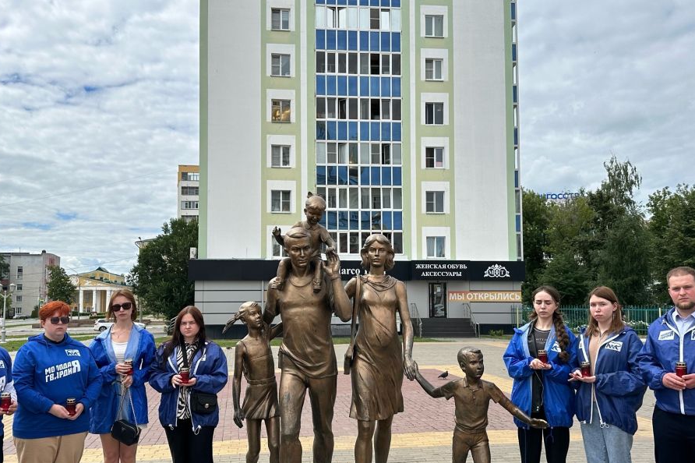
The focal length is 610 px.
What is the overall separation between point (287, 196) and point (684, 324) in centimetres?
3002

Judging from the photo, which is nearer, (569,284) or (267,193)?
(267,193)

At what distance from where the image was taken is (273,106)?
112ft

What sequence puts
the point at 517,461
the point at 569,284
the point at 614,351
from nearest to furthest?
1. the point at 614,351
2. the point at 517,461
3. the point at 569,284

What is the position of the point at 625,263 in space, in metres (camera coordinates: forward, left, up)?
(39.04, -17.57, -2.02)

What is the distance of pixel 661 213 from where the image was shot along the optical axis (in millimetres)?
53358

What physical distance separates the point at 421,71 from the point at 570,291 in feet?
56.5

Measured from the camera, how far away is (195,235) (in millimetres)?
48899

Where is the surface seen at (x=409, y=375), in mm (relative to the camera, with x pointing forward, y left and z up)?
(4754, -485, -1130)

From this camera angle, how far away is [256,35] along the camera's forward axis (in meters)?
34.0

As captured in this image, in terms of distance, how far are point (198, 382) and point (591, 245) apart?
46021 millimetres

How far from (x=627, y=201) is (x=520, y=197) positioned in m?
19.6

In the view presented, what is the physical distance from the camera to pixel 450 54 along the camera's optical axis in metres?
35.5

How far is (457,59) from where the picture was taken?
3541cm

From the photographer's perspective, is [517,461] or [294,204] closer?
[517,461]

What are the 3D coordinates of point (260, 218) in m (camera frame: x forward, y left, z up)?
(32.87, 4.70, 0.68)

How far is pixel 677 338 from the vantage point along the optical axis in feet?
14.3

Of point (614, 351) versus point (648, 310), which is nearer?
point (614, 351)

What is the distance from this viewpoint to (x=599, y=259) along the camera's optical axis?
40558mm

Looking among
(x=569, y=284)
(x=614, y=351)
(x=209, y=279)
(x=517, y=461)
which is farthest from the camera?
(x=569, y=284)

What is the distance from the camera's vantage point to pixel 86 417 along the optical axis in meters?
4.64

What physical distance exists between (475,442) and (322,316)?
1615 millimetres

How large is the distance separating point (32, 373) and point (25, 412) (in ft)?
0.96
